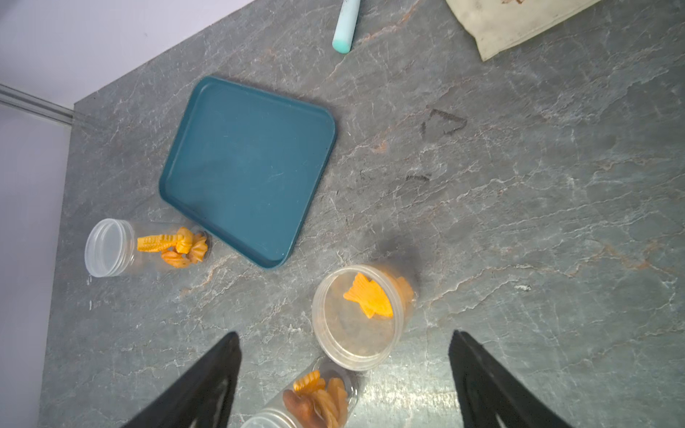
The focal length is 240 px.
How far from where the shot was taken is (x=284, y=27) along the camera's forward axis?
1.285 feet

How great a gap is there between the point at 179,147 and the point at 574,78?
0.573 meters

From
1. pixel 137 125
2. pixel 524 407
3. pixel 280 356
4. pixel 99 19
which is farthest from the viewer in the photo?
pixel 137 125

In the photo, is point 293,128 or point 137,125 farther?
point 137,125

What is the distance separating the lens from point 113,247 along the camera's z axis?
0.294m

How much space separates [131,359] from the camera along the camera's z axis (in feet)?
1.441

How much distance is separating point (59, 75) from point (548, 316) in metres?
0.932

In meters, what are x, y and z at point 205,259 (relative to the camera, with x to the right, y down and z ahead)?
(-0.220, 0.069, 0.397)

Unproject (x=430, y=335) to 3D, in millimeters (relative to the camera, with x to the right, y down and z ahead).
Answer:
(93, 120, 259)

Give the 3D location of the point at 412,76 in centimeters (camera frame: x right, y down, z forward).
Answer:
(8.7, -16.0, 30.0)

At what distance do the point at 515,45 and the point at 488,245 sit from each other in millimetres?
203

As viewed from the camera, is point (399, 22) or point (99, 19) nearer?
point (399, 22)

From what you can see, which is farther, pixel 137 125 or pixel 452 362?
pixel 137 125

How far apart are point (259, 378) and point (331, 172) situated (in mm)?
277

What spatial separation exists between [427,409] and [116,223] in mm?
402

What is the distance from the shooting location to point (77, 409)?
482mm

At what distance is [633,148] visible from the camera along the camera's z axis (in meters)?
0.214

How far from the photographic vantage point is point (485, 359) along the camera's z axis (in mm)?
82

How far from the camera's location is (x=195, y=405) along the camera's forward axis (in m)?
0.074

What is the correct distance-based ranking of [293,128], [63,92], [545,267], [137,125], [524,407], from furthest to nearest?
[63,92]
[137,125]
[293,128]
[545,267]
[524,407]

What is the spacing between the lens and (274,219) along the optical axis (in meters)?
0.351

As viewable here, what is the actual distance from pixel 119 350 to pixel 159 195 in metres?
0.272

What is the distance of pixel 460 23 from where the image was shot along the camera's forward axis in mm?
278
